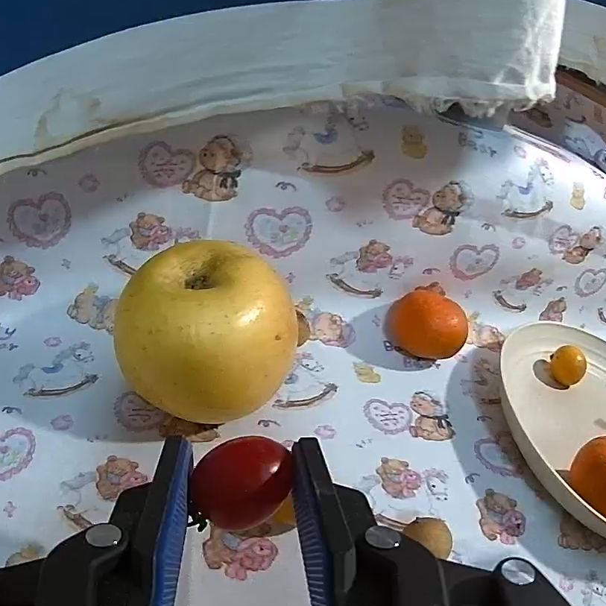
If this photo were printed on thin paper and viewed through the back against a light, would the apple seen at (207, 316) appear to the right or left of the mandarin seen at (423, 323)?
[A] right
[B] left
[A]
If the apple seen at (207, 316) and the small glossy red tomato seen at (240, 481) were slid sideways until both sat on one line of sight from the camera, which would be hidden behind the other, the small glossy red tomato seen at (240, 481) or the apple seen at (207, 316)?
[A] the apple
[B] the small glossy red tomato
[A]
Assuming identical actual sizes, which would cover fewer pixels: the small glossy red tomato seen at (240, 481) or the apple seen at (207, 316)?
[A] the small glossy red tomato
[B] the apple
[B]
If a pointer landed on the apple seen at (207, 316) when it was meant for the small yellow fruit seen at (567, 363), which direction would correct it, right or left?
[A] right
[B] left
[A]
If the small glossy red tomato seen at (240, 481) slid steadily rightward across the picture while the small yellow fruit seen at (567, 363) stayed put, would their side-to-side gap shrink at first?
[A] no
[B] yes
[B]
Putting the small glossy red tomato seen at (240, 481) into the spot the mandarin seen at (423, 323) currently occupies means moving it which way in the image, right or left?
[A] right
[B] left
[A]
